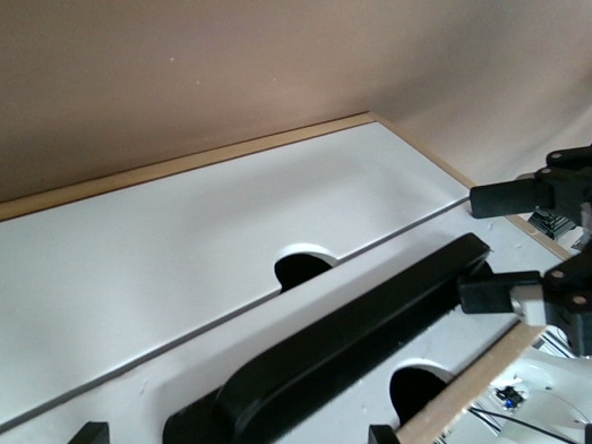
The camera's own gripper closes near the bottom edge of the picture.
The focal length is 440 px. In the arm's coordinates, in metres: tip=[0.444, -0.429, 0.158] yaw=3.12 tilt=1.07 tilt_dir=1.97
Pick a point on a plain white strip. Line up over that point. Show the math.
Plain white strip: at (129, 263)
Where the gripper would land: (233, 423)
Offset right in the picture ≈ 0.005 m (as if seen from straight overhead; perspective puts the point's pixel left of the landing spot)
Offset up in the picture ≈ -0.015 m (as if seen from straight overhead; perspective puts the point's pixel above the landing spot)
Picture right, in the arm's axes = (cos(yaw), sin(yaw)) = (cos(3.12), sin(3.12)) = (-1.000, 0.022)
Picture up, in the arm's axes = (-sin(yaw), cos(yaw)) = (-0.022, -1.000)
Move = offset right * picture right + offset up * picture up = 0.005 * (-1.000, 0.022) + (-0.015) * (-0.022, -1.000) = (-0.005, 0.015) m
New position = tip + move = (0.444, -0.429) + (-0.005, 0.015) = (0.439, -0.414) m
Distance to move = sqrt((-0.005)^2 + 0.015^2) = 0.016 m
Lined up already (within 0.02 m)? 0.016 < 0.02, so yes
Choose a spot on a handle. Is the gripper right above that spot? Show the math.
Handle: at (332, 353)
Where the gripper would land: (233, 423)
Offset right in the picture ≈ 0.051 m
Offset up in the picture ≈ -0.008 m (as if seen from straight overhead; perspective puts the point's pixel above the landing spot)
Picture right, in the arm's axes = (cos(yaw), sin(yaw)) = (cos(3.12), sin(3.12)) = (-1.000, 0.022)
Picture up, in the arm's axes = (-sin(yaw), cos(yaw)) = (-0.022, -1.000)
Move = offset right * picture right + offset up * picture up = 0.051 * (-1.000, 0.022) + (-0.008) * (-0.022, -1.000) = (-0.051, 0.009) m
New position = tip + move = (0.444, -0.429) + (-0.051, 0.009) = (0.393, -0.420) m
Distance to move = sqrt((-0.051)^2 + 0.009^2) = 0.052 m
Lined up (within 0.02 m)? 0.052 >= 0.02, so no
